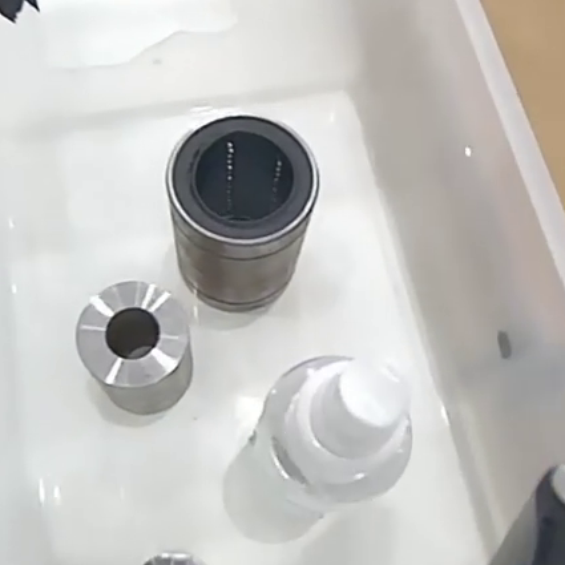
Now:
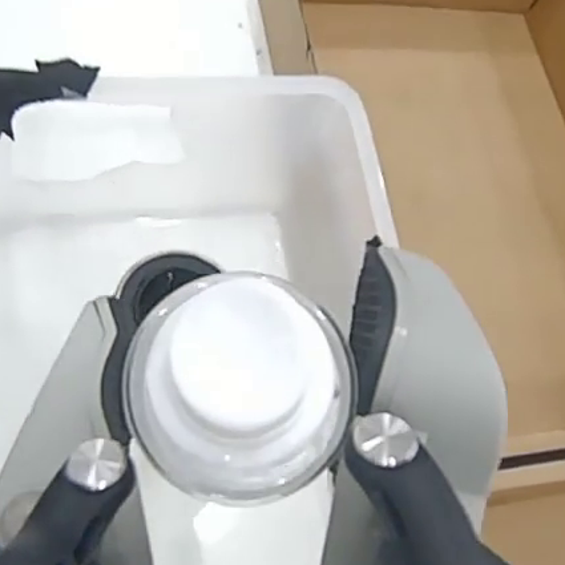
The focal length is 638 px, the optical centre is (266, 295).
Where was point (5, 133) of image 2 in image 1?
[28, 2]
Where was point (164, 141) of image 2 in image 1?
out of view
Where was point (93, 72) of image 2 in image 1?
out of view
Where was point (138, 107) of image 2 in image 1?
out of view
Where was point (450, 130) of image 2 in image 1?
out of view
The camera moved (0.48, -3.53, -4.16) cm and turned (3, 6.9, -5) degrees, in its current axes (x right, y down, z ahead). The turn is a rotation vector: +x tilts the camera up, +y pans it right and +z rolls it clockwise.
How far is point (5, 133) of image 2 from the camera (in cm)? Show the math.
Match in image 1: (28, 2)
Lens distortion: small
With the camera's turn undone = (28, 2) rotated by (-3, -6.9, 5) degrees = (-31, 4)
Disparity in y = 4 - 133 = -129 px
Pixels from centre = 4 - 295 = -291 px
Depth = (focal length * move down - pixels from centre * move ahead) / disparity = (638 * (-3.53) - (-291) * (-4.16)) / (-129) = (-2252.14 - 1210.56) / (-129) = -3462.7 / (-129) = 26.8 cm
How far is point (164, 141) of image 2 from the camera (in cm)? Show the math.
Match in image 1: out of view, so can't triangulate
Depth by eye ≈ 29.0 cm
